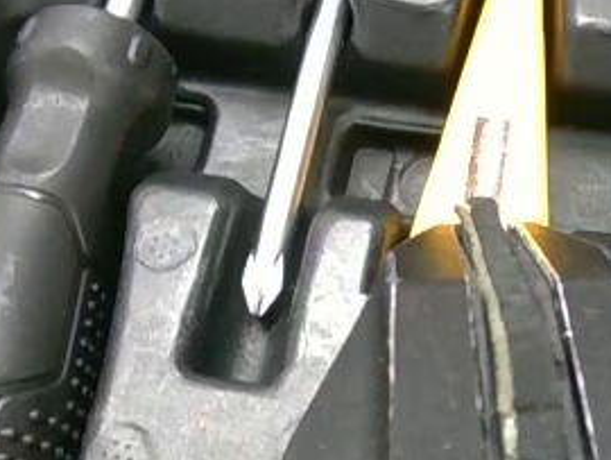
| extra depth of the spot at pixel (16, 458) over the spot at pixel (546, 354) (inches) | 1.0 |
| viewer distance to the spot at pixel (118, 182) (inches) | 4.3 |
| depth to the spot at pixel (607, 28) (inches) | 4.4 |
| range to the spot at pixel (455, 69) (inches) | 4.8 |
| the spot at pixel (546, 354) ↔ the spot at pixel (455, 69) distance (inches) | 2.6 |
